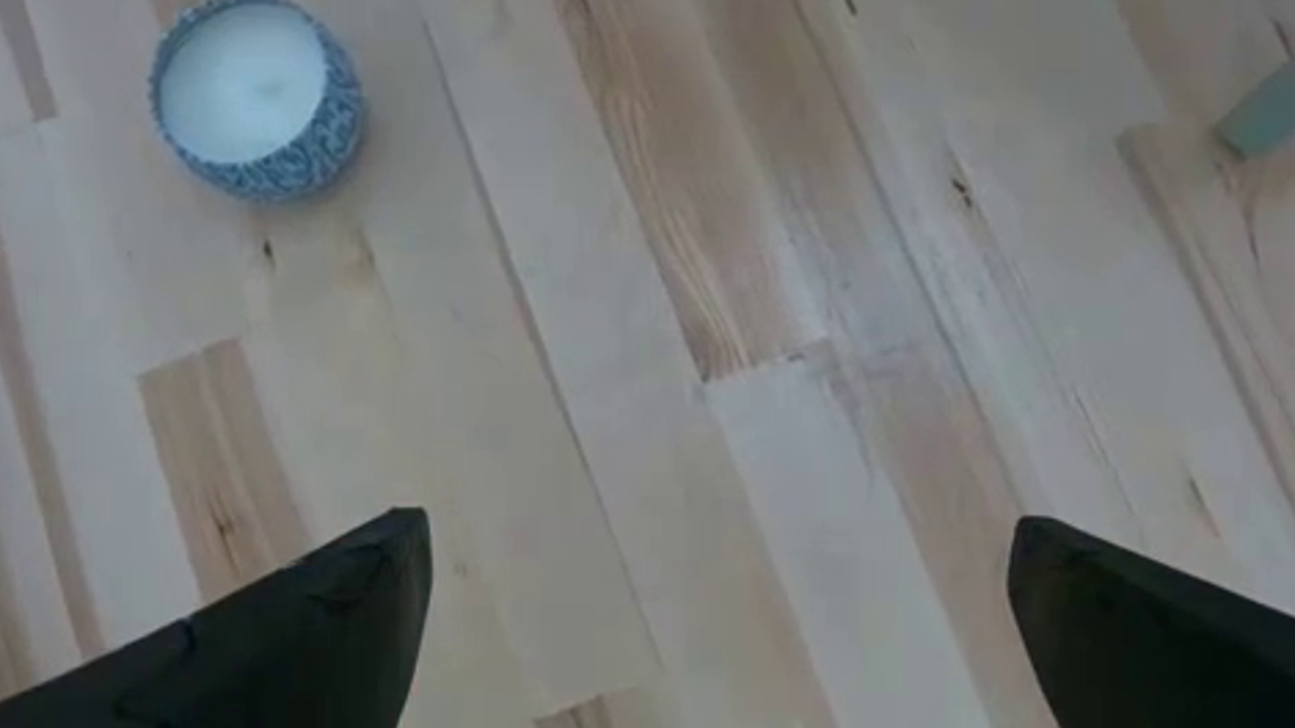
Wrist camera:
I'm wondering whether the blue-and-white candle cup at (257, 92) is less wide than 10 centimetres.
Yes
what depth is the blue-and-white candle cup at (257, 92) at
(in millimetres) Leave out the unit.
280
